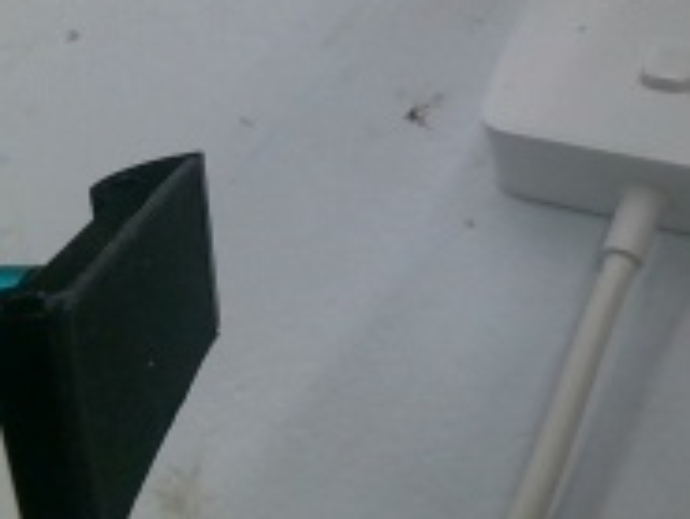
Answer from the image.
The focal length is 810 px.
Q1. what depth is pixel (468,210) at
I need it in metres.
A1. I'd say 0.222 metres.

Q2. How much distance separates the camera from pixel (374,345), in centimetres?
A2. Depth: 21.2 centimetres.

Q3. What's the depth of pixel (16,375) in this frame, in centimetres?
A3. Depth: 7.5 centimetres.

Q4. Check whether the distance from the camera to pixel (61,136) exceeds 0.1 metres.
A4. yes

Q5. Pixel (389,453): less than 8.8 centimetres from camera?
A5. no

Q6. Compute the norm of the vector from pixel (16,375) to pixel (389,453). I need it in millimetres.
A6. Somewhere around 133 millimetres.

